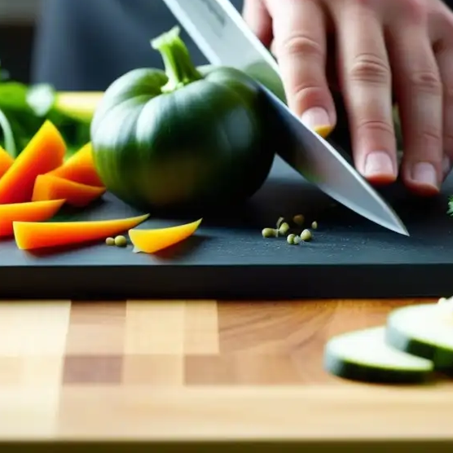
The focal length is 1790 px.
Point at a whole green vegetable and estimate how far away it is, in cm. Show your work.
Location: (182, 134)
Opposite edges: (90, 131), (272, 136)
Size in pixels = sqrt((272 - 90)**2 + (136 - 131)**2) = 182 px
Physical size ~ 8.6 cm
Distance from the camera = focal length * physical size / size in pixels = 1790 * 8.6 / 182 = 84.6 cm
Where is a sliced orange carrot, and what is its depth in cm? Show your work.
Location: (68, 231)
Opposite edges: (15, 238), (145, 219)
Size in pixels = sqrt((145 - 15)**2 + (238 - 219)**2) = 131 px
Physical size ~ 6.0 cm
Distance from the camera = focal length * physical size / size in pixels = 1790 * 6.0 / 131 = 82.0 cm
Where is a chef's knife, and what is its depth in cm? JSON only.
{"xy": [253, 61], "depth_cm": 90.7}
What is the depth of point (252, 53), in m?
0.90
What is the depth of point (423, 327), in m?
0.73
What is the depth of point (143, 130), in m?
0.84
